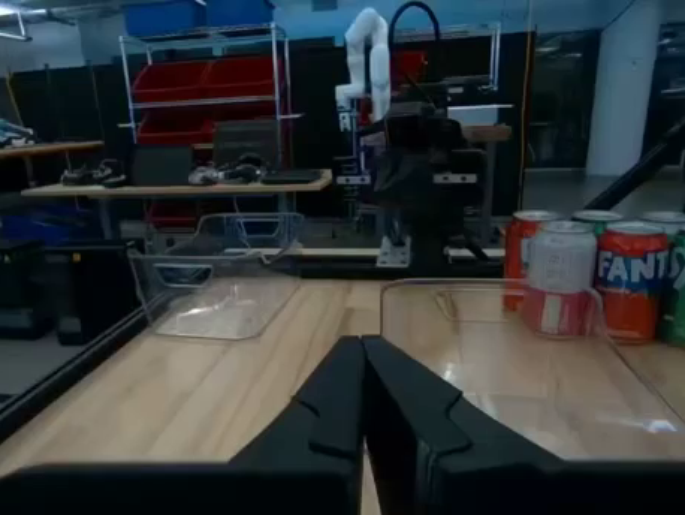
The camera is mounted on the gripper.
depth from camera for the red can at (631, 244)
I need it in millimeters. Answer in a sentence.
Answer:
The red can at (631, 244) is at a depth of 482 mm.
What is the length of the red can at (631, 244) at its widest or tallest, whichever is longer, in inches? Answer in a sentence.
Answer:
The actual length of the red can at (631, 244) is close to 5.0 in.
